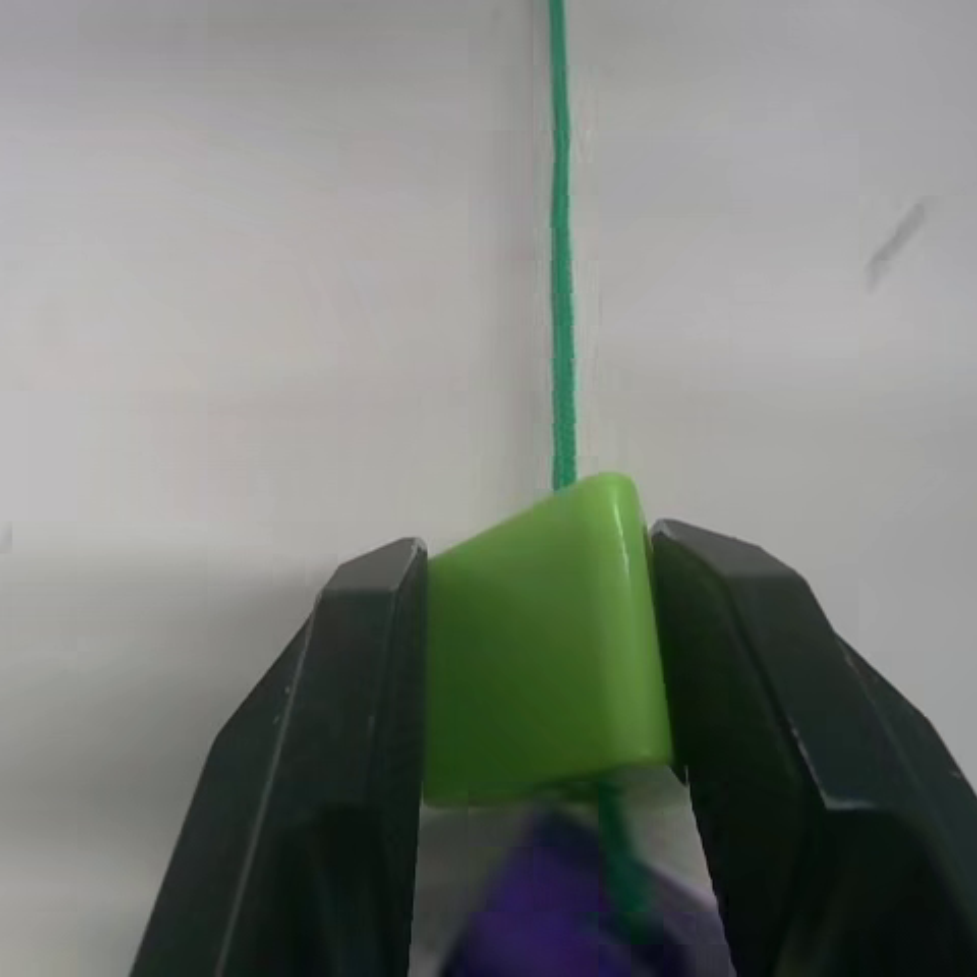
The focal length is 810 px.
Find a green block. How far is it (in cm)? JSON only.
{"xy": [546, 697], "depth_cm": 8.1}
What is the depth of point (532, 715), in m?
0.081
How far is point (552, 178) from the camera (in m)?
0.123
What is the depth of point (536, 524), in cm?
9.0
